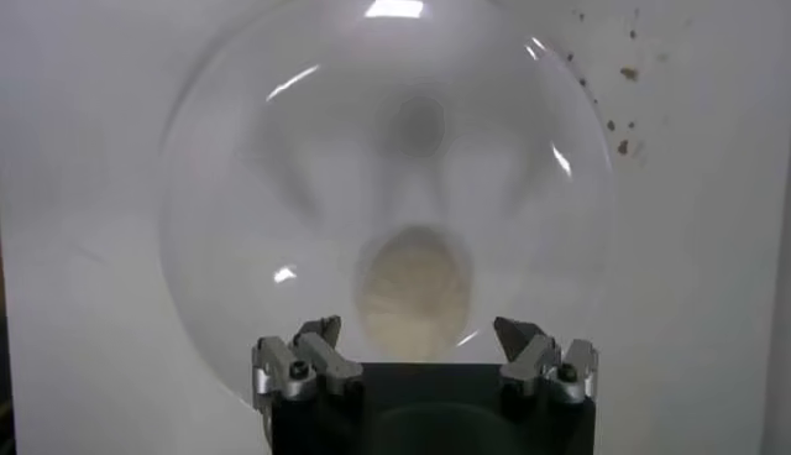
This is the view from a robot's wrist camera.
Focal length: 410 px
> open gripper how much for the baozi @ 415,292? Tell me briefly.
A gripper closing on the baozi @ 415,292 needs an opening of about 87 mm.
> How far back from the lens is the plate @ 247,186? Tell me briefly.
In this image, the depth of the plate @ 247,186 is roughly 272 mm.
